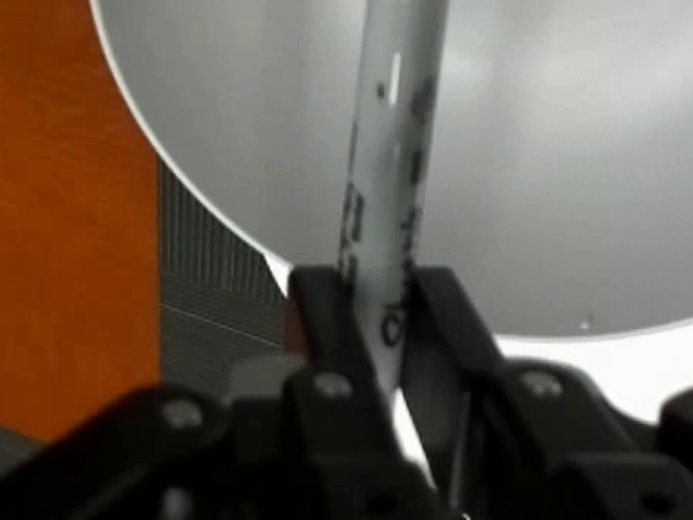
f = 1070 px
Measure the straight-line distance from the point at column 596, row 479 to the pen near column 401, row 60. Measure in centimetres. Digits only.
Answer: 7.1
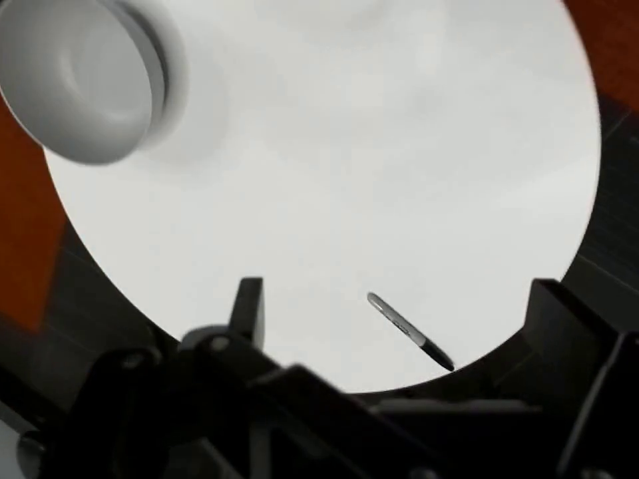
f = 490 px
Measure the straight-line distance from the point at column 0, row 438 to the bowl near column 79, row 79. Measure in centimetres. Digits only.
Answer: 222.6
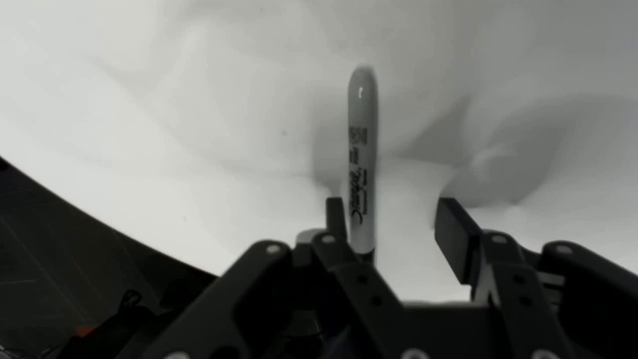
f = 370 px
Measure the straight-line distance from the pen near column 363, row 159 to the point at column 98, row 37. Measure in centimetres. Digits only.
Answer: 12.4
